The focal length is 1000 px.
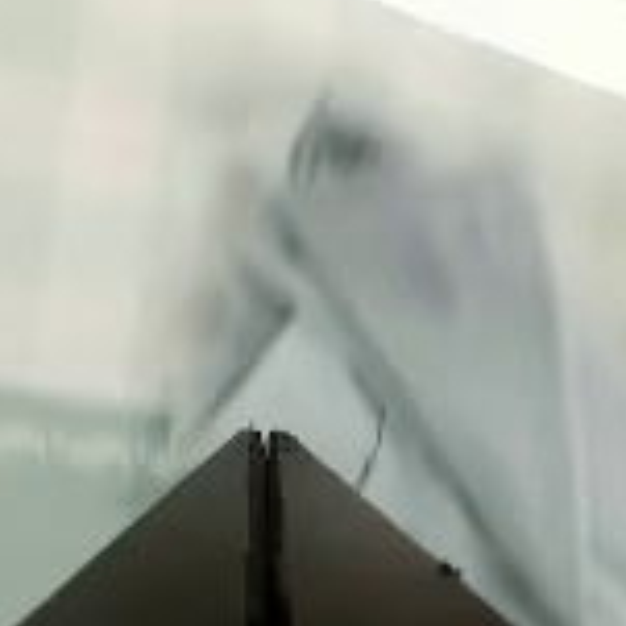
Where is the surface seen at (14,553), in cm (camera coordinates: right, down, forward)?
(-11.2, 9.1, 37.1)

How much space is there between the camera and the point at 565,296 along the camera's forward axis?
0.51 metres

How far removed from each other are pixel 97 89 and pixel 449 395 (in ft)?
0.69

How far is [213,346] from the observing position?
1.381 feet

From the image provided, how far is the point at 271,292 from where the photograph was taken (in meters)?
0.44

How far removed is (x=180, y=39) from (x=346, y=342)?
6.00 inches

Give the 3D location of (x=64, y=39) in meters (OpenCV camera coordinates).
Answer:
(-0.104, -0.114, 0.413)

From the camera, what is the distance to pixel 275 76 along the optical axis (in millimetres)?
453

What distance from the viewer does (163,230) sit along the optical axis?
41.9cm

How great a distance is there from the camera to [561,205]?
1.687 ft

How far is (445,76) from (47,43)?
194 millimetres

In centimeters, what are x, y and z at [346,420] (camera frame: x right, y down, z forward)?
(1.5, 4.8, 44.1)

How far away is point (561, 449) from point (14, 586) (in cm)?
26.4

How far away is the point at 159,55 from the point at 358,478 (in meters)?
0.20

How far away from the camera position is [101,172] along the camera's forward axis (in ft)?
1.35

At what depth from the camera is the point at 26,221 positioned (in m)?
0.39

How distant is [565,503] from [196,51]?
0.27 metres

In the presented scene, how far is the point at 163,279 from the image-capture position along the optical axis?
41.6 cm
